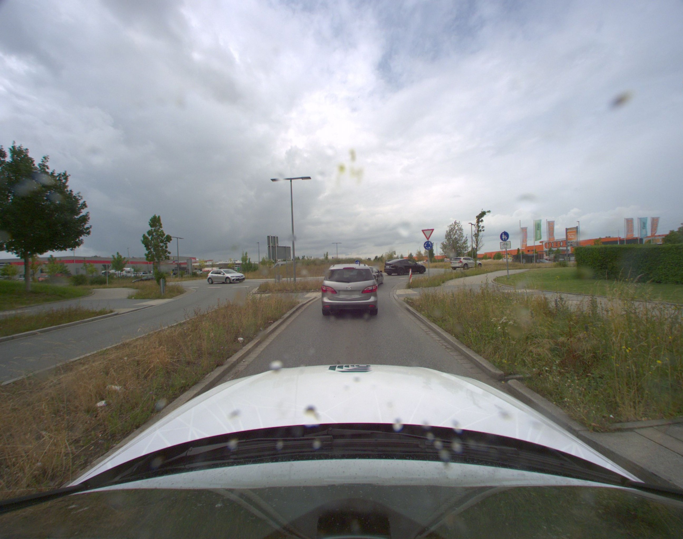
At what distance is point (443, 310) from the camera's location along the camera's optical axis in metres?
6.56

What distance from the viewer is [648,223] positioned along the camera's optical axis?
55891 mm

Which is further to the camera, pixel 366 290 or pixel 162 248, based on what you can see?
pixel 162 248

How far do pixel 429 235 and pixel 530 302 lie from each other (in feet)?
38.7

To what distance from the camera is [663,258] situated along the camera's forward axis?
9604 mm

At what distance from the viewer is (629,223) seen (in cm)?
5660

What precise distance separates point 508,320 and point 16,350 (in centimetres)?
1043

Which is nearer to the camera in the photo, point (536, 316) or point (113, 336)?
point (536, 316)

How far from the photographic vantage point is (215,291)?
716 inches

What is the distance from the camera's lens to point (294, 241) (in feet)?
53.7

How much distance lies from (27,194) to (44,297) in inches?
224

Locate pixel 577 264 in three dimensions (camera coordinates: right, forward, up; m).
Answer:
(12.55, 13.85, 0.20)

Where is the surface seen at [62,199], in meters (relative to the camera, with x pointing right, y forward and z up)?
(-16.33, 14.71, 3.90)

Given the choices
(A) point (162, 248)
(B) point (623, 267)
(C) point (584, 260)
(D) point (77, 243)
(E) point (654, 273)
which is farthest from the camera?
(A) point (162, 248)

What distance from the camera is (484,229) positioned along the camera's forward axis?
24.8 meters

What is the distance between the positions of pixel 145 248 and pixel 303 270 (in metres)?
15.2

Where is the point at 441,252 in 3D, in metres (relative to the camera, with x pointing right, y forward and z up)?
(24.54, 65.63, 4.01)

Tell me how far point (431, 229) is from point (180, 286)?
1768 cm

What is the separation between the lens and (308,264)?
34.6 metres

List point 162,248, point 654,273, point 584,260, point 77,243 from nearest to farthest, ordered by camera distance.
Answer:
point 654,273 < point 584,260 < point 77,243 < point 162,248

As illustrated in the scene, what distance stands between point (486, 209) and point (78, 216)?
31.7m

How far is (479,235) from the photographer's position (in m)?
25.0

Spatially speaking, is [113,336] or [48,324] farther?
[48,324]
